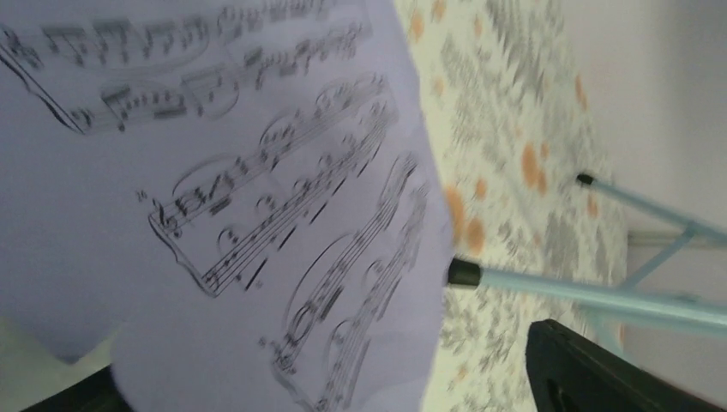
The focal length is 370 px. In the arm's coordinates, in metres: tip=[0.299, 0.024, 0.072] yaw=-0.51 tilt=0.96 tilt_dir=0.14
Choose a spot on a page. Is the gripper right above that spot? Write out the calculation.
Page: pixel (223, 205)
Spot straight below the gripper: (246, 309)
Offset right in the picture ≈ -0.010 m
Offset up in the picture ≈ 0.038 m
Picture right, in the arm's axes = (cos(yaw), sin(yaw)) = (cos(-0.51), sin(-0.51)) = (0.873, -0.488)
Picture up, in the arm's axes = (-sin(yaw), cos(yaw)) = (0.488, 0.873)
Move = offset right · picture right + offset up · picture up = -0.010 · (0.873, -0.488) + 0.038 · (0.488, 0.873) = (0.010, 0.038) m
Target = tip + move = (0.299, 0.024) + (0.010, 0.038) = (0.309, 0.062) m
Distance to move = √(0.010² + 0.038²) = 0.039 m
Lined up (within 0.02 m)? 0.039 ≥ 0.02, so no
